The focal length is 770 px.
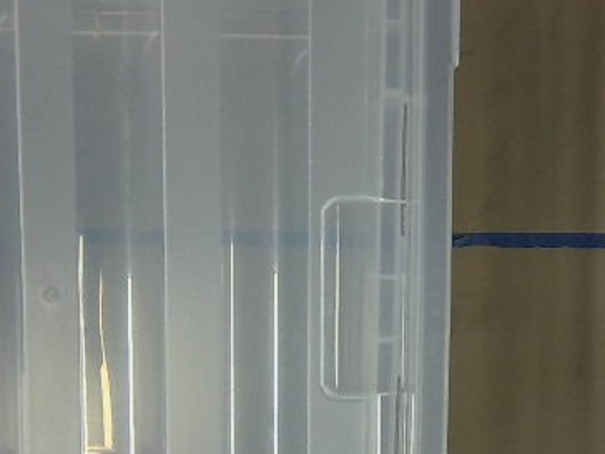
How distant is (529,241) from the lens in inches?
19.37

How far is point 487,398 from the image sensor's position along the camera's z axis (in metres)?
0.49

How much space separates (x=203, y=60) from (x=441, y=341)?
0.21 meters

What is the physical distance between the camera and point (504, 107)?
0.49m

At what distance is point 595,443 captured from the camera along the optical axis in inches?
19.22

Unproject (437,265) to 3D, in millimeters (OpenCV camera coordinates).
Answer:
(56, 16, 317)

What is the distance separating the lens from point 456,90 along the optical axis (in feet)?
1.63

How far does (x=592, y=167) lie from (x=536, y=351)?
4.95 inches

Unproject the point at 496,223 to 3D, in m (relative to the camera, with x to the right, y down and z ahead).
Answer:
(0.125, -0.003, 0.494)

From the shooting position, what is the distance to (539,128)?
1.611 feet

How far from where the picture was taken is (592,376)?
0.49 metres

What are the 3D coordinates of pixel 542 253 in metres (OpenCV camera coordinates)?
(0.156, 0.017, 0.491)

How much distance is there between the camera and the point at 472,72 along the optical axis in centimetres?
49.5

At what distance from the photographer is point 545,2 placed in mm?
490
